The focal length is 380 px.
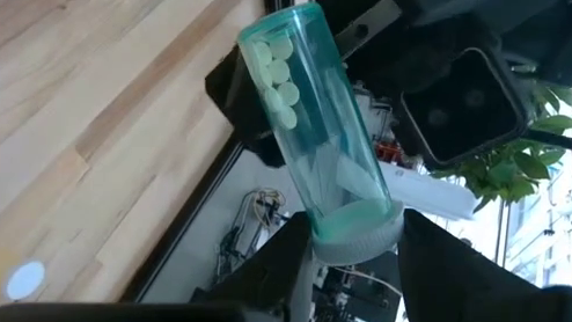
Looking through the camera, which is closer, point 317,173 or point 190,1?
point 317,173

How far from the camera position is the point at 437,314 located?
0.070m

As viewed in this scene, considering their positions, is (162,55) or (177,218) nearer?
(162,55)

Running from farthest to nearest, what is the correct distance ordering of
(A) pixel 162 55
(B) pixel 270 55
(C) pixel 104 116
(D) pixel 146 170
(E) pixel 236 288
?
(D) pixel 146 170 > (A) pixel 162 55 > (C) pixel 104 116 > (B) pixel 270 55 > (E) pixel 236 288

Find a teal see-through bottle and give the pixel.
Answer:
(314, 147)

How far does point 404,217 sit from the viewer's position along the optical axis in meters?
0.100

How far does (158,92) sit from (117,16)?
10.8cm

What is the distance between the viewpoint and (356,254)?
0.314 ft

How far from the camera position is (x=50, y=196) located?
354 mm

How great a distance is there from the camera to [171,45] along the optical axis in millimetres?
446

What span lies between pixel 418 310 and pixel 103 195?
41.4 centimetres

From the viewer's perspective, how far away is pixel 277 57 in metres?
0.098

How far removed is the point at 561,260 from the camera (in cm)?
266.9

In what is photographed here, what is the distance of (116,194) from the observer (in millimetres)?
444

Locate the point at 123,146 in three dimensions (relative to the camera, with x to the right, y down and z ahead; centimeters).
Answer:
(-18.2, -1.6, 42.6)

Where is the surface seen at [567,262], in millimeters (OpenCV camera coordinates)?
(2063, 742, 2651)

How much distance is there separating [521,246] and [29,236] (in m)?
3.421

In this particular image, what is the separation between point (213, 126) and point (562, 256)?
309.2 cm
